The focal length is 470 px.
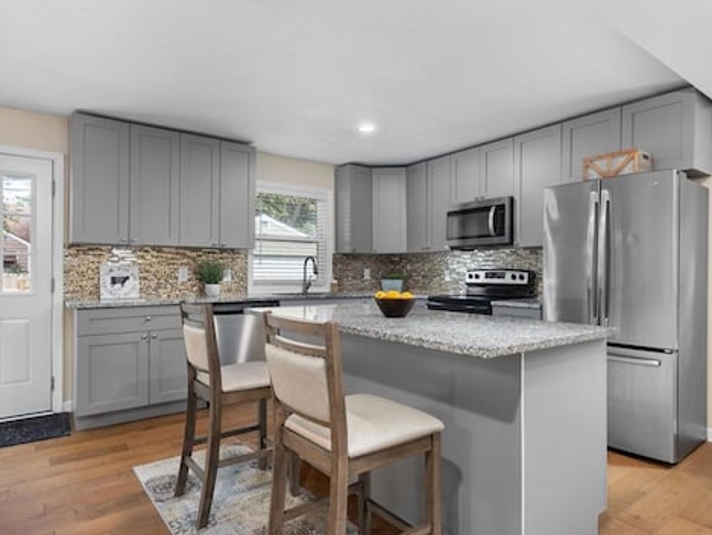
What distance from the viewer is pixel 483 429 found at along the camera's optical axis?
5.80ft

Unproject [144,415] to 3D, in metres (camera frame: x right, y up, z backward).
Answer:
(-1.72, -1.21, -3.97)

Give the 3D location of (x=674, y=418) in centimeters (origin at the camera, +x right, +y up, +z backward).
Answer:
(197, -93, -281)

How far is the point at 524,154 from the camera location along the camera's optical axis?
424 centimetres

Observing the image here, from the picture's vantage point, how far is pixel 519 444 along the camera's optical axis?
1634mm

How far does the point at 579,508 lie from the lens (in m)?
1.87

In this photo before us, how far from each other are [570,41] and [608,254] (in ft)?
4.55

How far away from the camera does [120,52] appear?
2817mm

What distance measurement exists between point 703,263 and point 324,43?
9.52 feet

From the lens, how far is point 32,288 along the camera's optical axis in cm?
394

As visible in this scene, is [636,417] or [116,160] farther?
[116,160]

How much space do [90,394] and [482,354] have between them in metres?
3.35

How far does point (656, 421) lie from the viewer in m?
2.87

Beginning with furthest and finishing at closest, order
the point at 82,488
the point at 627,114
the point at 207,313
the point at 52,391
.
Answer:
the point at 52,391 > the point at 627,114 > the point at 82,488 > the point at 207,313

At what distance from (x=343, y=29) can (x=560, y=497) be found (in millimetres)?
2403

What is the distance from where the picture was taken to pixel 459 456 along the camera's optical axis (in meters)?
1.87

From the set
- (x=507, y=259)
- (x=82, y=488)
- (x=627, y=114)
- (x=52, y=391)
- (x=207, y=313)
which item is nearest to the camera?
(x=207, y=313)

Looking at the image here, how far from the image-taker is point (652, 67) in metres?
2.82

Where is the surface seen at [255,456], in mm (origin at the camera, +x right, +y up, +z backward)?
(-503, -959, -2423)

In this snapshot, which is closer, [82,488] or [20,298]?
[82,488]

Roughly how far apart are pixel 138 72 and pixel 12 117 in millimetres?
1529

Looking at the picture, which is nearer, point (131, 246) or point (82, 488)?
point (82, 488)

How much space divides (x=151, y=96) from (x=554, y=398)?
334 cm
